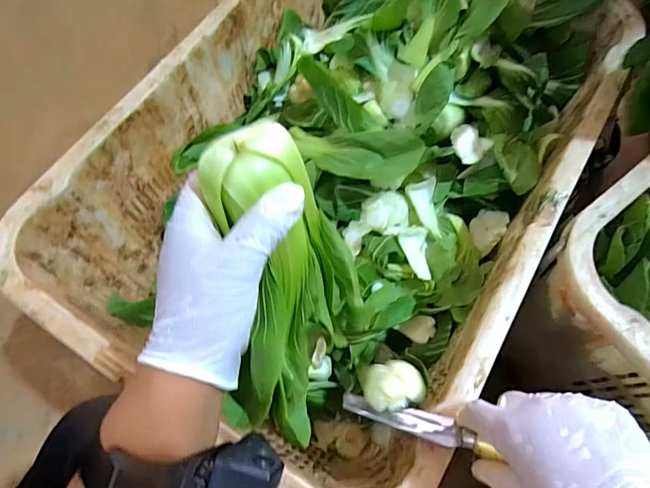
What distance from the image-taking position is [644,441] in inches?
9.52

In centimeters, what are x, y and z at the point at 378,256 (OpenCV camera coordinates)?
(6.5, 1.5, 51.5)

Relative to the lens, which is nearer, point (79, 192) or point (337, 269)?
point (337, 269)

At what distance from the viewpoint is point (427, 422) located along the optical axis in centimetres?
33.3

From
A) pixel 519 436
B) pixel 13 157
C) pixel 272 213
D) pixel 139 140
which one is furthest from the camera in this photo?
pixel 13 157

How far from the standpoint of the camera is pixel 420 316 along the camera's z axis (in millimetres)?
524

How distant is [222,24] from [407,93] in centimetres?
24.5

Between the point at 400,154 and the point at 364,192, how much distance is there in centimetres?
6.6

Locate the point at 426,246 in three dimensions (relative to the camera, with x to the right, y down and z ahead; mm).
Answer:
(126, 3, 533)

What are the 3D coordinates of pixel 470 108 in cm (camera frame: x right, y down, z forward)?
(18.3, -16.9, 53.8)

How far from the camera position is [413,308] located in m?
0.519

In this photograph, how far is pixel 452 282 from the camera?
1.638 ft

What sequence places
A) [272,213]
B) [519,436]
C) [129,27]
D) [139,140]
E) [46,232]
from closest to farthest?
[272,213], [519,436], [46,232], [139,140], [129,27]

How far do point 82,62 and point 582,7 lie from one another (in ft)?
3.178

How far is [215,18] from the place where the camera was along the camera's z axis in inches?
20.95

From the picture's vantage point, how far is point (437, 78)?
496 mm

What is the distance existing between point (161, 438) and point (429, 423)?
0.207m

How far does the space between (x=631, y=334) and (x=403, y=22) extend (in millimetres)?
425

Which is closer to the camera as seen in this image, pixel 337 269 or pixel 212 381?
pixel 212 381

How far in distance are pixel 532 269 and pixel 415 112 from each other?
0.244 m

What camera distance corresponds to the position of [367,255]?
20.78 inches

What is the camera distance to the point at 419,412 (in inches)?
13.66

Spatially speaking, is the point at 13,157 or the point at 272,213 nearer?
the point at 272,213
